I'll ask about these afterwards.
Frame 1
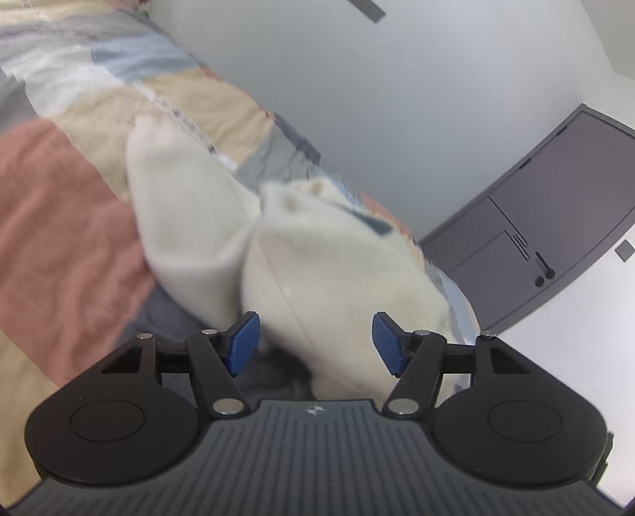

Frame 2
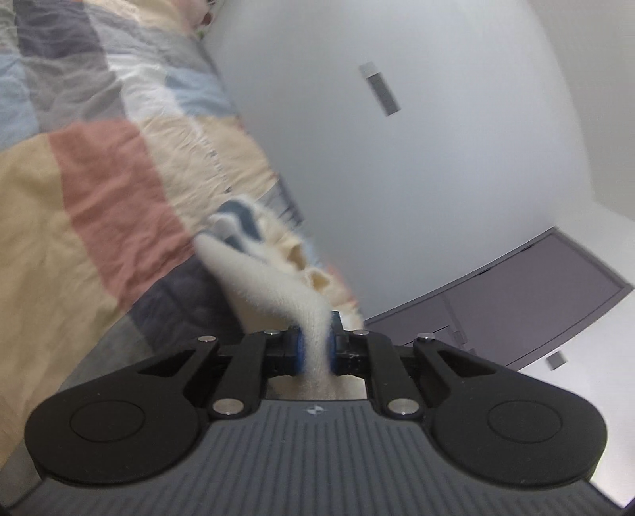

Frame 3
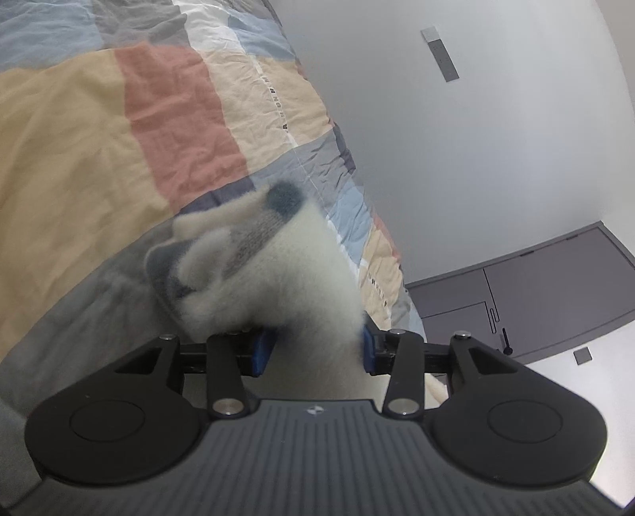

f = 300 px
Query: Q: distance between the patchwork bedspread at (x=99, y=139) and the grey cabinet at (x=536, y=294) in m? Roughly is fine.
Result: 2.0
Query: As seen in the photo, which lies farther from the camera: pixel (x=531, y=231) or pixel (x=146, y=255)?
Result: pixel (x=531, y=231)
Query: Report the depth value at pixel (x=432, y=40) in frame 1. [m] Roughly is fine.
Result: 1.2
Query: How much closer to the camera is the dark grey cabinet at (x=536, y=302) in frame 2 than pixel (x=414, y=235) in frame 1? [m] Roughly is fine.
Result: 0.6
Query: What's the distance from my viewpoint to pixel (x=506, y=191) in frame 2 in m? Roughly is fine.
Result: 1.7
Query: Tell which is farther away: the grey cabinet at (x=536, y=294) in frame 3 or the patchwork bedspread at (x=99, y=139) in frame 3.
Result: grey cabinet
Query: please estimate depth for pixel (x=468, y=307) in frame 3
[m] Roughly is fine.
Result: 1.7
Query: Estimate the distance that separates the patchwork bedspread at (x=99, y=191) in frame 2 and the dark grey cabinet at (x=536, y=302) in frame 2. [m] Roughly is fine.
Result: 2.0
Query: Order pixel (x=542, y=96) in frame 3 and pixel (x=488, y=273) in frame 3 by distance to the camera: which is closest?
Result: pixel (x=542, y=96) in frame 3
